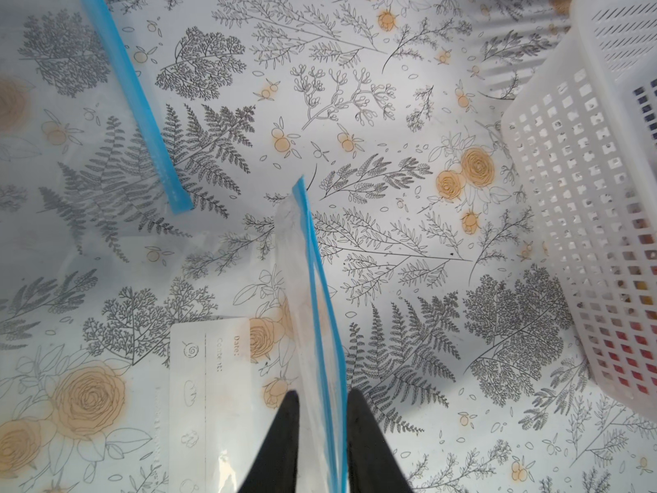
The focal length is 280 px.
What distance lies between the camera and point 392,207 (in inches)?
9.65

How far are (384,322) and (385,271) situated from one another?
0.128 feet

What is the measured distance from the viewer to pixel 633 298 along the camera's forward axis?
0.699 feet

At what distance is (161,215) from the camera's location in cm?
19.4

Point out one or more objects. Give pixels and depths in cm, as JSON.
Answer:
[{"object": "basket wall", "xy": [586, 213], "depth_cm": 22.7}]

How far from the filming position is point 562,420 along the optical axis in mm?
262

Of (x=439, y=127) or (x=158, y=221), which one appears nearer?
(x=158, y=221)

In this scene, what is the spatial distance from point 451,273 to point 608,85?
0.155 meters

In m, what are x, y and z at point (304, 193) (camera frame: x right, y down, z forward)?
(-0.019, -0.040, 0.222)

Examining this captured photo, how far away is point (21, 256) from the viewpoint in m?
0.168

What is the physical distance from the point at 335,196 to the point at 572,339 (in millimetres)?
268

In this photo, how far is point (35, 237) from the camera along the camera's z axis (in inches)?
6.76

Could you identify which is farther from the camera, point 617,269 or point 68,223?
point 617,269

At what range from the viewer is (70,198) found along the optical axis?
18.0 centimetres

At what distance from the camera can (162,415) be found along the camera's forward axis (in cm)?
17.8

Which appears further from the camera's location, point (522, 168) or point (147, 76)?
point (522, 168)

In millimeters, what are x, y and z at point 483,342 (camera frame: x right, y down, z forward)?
(137, 80, 251)

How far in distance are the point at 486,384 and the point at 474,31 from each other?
13.24 inches
